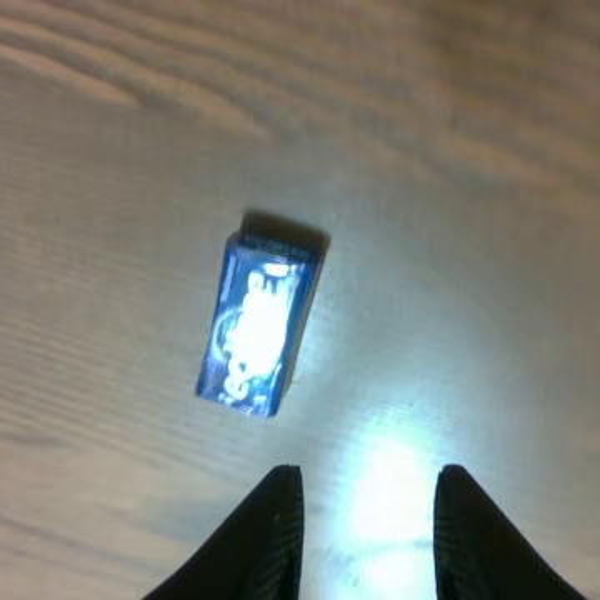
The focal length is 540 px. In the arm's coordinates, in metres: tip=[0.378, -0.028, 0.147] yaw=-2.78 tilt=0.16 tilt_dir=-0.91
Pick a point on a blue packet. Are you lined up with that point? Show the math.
Blue packet: pixel (269, 267)
Going straight down, the gripper lands at: (378, 270)
Gap right in the picture ≈ -0.045 m
Gap up in the picture ≈ 0.005 m
Picture right, in the arm's axes = (cos(yaw), sin(yaw)) = (cos(-2.78), sin(-2.78)) = (-0.935, -0.354)
Picture up, in the arm's axes = (-sin(yaw), cos(yaw)) = (0.354, -0.935)
Move = gap right · picture right + gap up · picture up = -0.045 · (-0.935, -0.354) + 0.005 · (0.354, -0.935) = (0.044, 0.011) m
Target = tip + move = (0.378, -0.028) + (0.044, 0.011) = (0.422, -0.017) m
Distance to move = √(0.044² + 0.011²) = 0.045 m
Lined up (within 0.02 m)? 0.045 ≥ 0.02, so no
